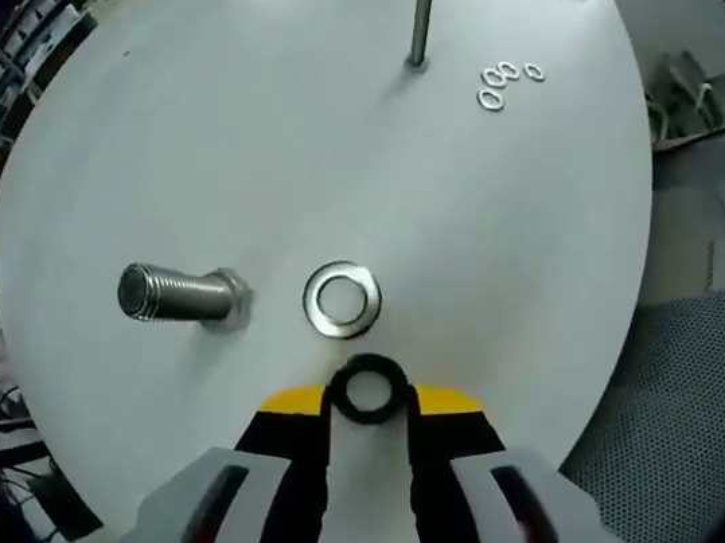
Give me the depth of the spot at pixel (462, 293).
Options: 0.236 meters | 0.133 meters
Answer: 0.133 meters
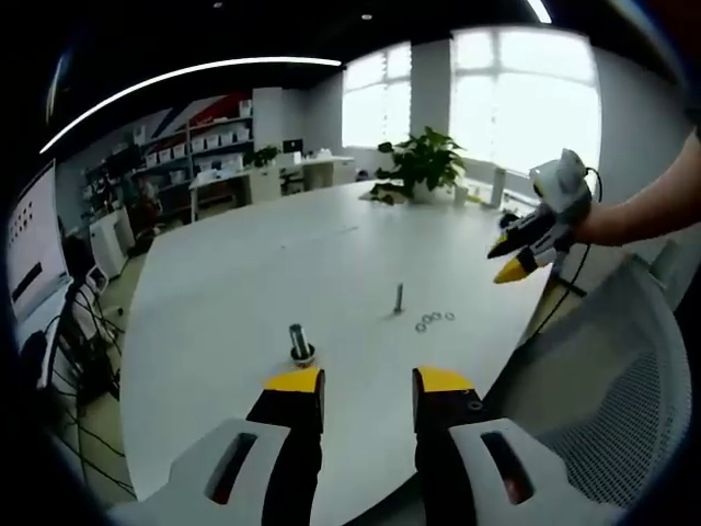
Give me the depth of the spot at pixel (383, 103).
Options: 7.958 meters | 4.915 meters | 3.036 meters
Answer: 3.036 meters
